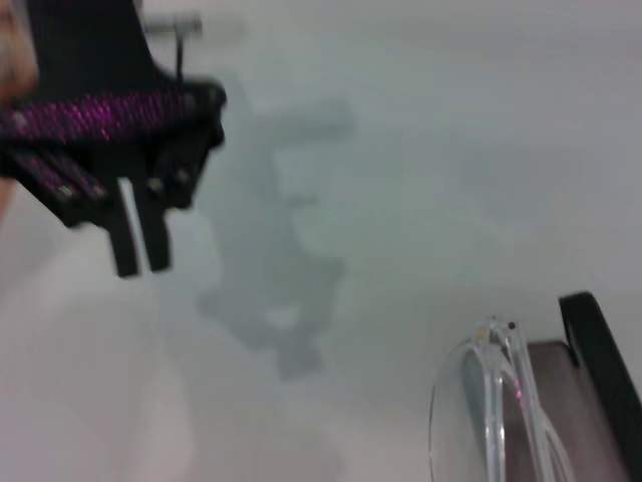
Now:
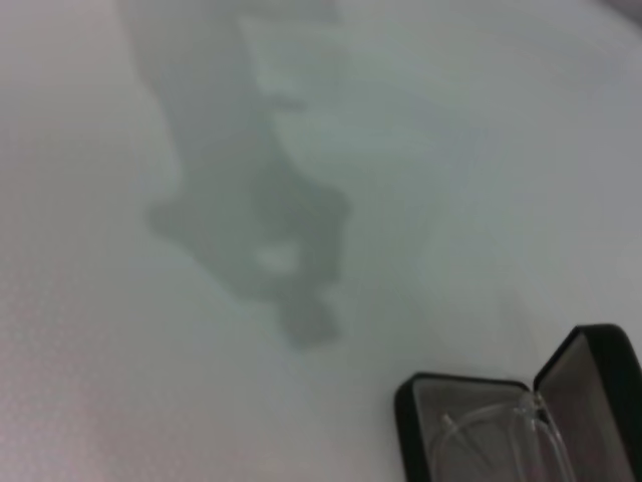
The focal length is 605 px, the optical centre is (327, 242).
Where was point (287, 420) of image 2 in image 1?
[384, 395]
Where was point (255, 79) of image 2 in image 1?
[332, 158]
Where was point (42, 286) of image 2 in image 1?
[221, 338]
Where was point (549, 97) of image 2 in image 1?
[600, 79]
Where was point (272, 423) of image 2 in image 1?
[374, 399]
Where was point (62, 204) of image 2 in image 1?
[223, 285]
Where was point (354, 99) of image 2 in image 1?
[411, 146]
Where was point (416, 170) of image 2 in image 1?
[469, 188]
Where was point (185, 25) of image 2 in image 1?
[277, 135]
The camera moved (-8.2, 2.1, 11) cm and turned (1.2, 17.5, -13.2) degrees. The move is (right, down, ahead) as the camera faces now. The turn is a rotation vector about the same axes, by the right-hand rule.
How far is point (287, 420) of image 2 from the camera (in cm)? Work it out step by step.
Same point in image 1: (384, 395)
Lens distortion: small
Without the rotation = (384, 395) rotated by (-1.2, -17.5, 13.2) degrees = (159, 400)
Disparity in x = 159 - 287 = -128 px
Pixels from centre = 159 - 327 = -168 px
Depth = (focal length * move right - pixels from centre * move ahead) / disparity = (605 * (-8.2) - (-168) * 11) / (-128) = (-4961 - (-1848)) / (-128) = -3113 / (-128) = 24.3 cm
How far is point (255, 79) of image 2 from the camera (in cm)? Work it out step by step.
Same point in image 1: (332, 158)
Lens distortion: small
Without the rotation = (332, 158) rotated by (-1.2, -17.5, 13.2) degrees = (163, 149)
Disparity in x = 163 - 255 = -92 px
Pixels from centre = 163 - 327 = -164 px
Depth = (focal length * move right - pixels from centre * move ahead) / disparity = (605 * (-8.2) - (-164) * 11) / (-92) = (-4961 - (-1804)) / (-92) = -3157 / (-92) = 34.3 cm
